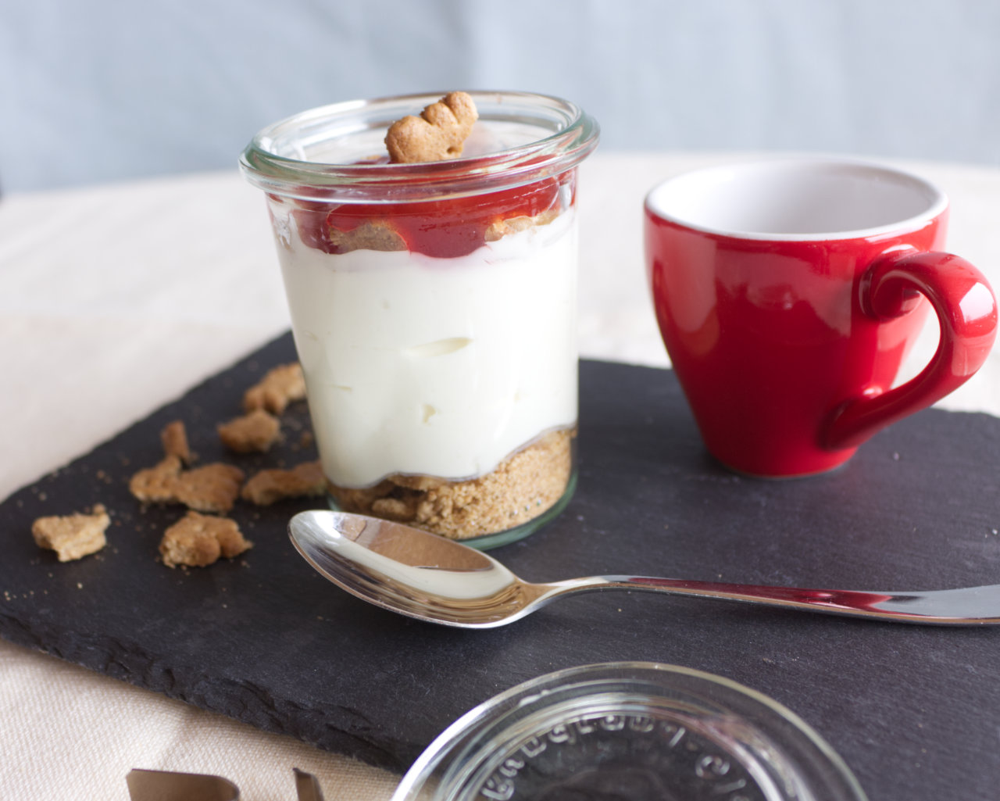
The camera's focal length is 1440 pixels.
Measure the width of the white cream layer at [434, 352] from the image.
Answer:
0.053 m.
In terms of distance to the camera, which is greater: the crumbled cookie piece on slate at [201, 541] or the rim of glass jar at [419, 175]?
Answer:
The crumbled cookie piece on slate.
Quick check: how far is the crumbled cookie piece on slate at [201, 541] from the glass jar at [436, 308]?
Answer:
0.073 m.
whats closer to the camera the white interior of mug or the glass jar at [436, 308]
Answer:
The glass jar.
